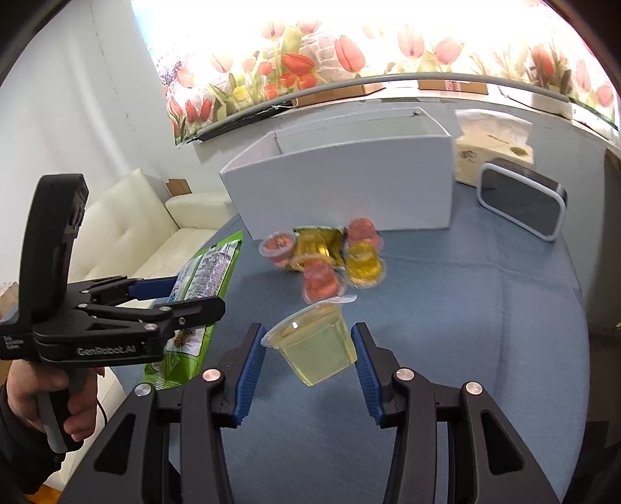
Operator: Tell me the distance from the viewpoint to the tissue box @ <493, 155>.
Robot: 239 mm
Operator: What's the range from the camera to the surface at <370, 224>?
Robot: 261 mm
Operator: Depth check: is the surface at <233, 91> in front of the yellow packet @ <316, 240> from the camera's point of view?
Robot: no
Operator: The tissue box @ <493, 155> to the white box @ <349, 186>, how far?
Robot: 235 mm
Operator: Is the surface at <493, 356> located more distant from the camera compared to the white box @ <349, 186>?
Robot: no
